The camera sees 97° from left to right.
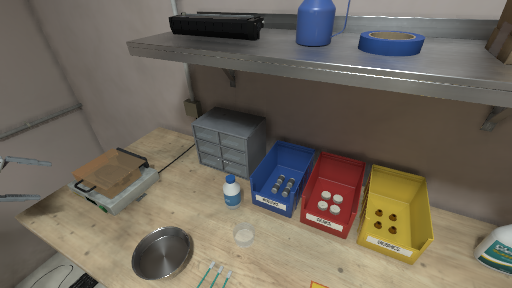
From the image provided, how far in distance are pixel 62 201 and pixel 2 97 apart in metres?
0.849

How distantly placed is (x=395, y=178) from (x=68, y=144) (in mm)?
1867

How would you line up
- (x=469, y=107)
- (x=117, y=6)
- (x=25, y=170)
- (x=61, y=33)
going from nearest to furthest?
(x=469, y=107) → (x=117, y=6) → (x=61, y=33) → (x=25, y=170)

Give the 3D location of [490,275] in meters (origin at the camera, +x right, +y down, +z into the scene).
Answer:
(0.599, 0.336, 0.584)

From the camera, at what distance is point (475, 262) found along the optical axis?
61.1 centimetres

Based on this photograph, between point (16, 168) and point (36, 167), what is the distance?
0.090 m

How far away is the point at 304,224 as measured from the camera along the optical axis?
71.9cm

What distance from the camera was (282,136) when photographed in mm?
897

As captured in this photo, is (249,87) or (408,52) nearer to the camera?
(408,52)

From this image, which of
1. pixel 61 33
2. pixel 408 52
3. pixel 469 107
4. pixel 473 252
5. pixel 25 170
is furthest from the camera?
pixel 25 170

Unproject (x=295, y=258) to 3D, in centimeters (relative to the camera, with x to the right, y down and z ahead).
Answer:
(10.9, 31.6, 63.2)

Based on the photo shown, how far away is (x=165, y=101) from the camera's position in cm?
110.7

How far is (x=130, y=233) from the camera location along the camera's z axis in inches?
27.89

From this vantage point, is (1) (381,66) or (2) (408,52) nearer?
(1) (381,66)

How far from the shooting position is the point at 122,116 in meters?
1.359

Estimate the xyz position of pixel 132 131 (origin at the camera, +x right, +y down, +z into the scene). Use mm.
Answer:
(-755, -76, 1398)

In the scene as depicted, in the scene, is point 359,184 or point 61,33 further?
point 61,33

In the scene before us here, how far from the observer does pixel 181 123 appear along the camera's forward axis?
1.140 metres

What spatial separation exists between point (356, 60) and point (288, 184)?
0.528 metres

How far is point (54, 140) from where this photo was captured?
56.66 inches

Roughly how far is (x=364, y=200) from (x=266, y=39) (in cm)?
56.4

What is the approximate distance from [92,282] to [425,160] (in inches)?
74.11

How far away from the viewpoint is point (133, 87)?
1.163 m
